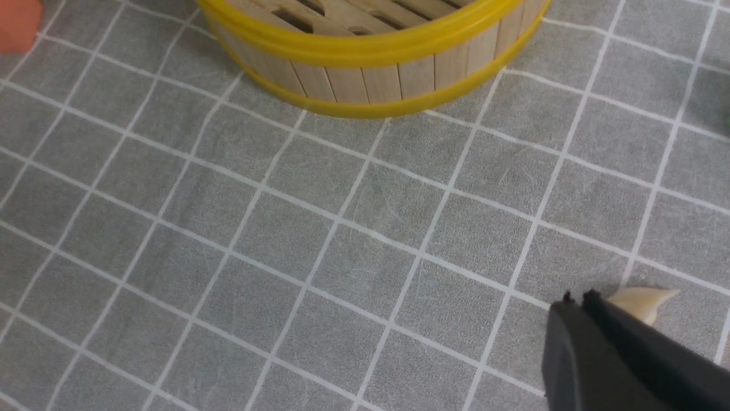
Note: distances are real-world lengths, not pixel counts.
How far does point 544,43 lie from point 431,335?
182 millimetres

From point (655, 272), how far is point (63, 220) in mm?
333

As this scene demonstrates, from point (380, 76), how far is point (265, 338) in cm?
14.9

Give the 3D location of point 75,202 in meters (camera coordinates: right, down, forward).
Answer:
(-0.177, -0.006, 0.318)

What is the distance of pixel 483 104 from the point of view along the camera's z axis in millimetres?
299

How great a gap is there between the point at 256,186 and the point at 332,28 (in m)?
0.099

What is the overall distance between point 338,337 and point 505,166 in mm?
130

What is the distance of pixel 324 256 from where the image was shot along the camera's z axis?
285 millimetres

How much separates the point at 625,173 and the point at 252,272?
0.208 metres

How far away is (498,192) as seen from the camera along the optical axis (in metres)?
0.282

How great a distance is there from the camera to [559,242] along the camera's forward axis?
0.270 metres

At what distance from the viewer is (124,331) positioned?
0.289m

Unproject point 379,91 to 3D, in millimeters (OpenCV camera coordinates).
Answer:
(8, -64, 275)

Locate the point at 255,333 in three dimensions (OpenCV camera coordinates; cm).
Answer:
(-5.8, 6.5, 27.8)

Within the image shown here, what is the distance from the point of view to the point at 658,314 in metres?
0.253

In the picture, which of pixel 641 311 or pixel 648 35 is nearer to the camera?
pixel 641 311

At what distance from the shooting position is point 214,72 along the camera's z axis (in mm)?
332

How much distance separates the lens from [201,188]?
12.15 inches

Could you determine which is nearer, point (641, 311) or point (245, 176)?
point (641, 311)

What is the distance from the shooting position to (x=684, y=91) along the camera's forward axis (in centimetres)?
28.5

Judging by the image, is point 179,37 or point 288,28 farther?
point 179,37
